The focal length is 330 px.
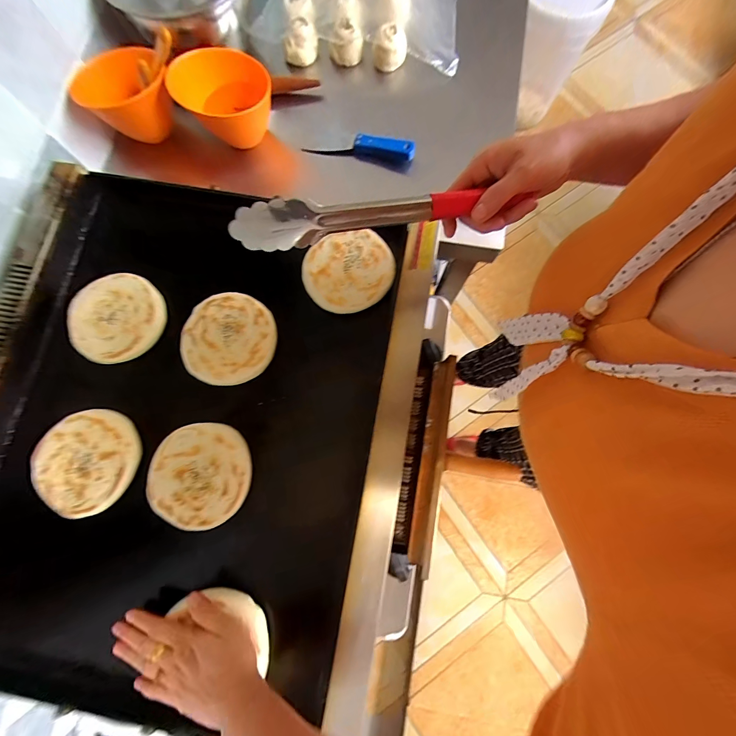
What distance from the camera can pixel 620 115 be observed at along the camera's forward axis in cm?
31.3

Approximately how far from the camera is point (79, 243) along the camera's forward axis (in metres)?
0.498

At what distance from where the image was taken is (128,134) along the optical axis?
59.7 cm

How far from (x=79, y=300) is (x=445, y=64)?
81.6 centimetres

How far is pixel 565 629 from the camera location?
111.4 centimetres

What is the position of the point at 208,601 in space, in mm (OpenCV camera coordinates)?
(-185, 271, 382)

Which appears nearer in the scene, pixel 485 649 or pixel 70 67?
pixel 70 67

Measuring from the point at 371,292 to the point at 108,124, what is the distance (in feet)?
1.869

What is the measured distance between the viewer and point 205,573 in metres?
0.859

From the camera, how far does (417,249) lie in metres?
0.459

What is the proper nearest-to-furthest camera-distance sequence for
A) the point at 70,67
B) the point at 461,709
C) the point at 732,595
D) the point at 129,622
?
the point at 732,595 → the point at 129,622 → the point at 70,67 → the point at 461,709

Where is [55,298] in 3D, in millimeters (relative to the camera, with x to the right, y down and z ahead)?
(-443, -99, 468)

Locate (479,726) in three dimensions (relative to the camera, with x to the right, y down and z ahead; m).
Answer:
(0.367, 1.178, 1.084)

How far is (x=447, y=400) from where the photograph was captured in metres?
0.475

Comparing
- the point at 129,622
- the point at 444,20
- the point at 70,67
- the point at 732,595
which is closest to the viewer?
the point at 732,595

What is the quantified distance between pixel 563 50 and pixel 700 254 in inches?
63.44

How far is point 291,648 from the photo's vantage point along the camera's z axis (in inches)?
16.17

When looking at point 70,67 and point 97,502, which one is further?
point 70,67

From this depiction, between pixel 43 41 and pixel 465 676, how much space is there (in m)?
1.858

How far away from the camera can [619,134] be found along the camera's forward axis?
312 mm

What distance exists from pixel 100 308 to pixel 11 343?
0.378 ft

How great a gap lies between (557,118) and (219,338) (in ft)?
6.950

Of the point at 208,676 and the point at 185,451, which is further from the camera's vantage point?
the point at 185,451
